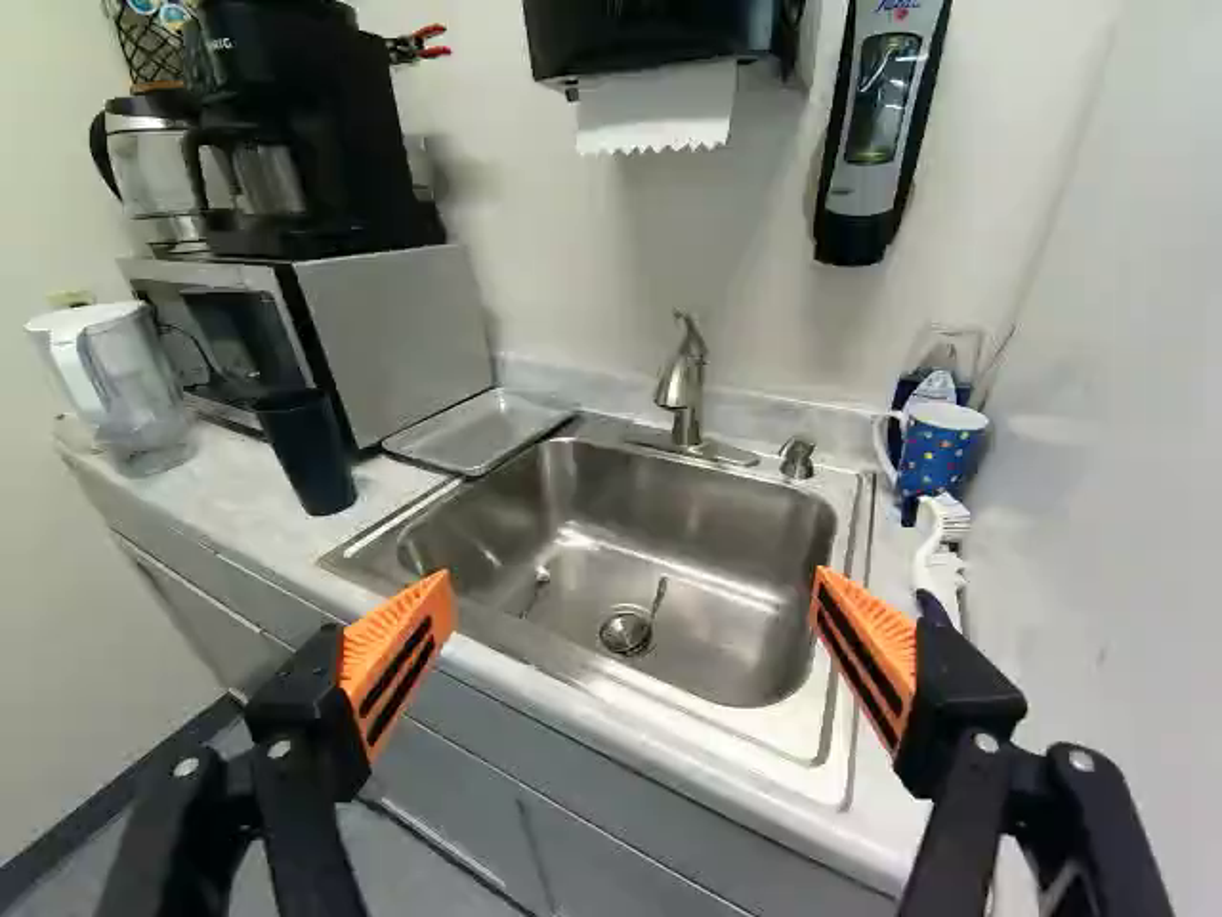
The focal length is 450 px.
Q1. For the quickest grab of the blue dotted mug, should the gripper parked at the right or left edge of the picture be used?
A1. right

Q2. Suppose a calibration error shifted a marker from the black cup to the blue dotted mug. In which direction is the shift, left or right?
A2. right

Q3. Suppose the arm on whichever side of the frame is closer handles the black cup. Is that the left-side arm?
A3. yes

